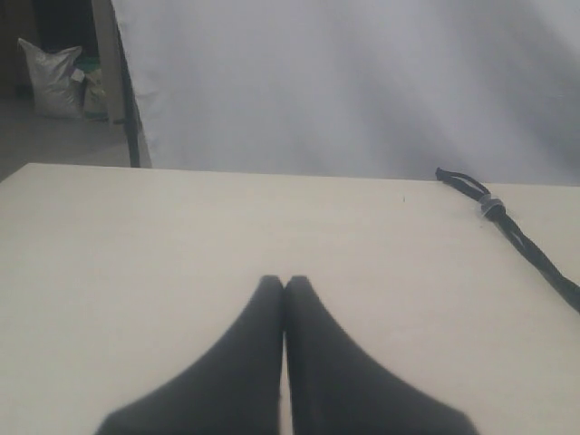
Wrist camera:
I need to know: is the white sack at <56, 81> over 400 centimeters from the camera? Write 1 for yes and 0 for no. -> 0
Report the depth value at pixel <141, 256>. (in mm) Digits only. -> 472
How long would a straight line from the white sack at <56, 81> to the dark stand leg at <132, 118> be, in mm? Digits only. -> 2583
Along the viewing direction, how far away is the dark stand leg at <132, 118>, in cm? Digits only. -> 97.3
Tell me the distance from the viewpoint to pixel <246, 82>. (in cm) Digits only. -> 87.3
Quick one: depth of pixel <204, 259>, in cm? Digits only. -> 46.8
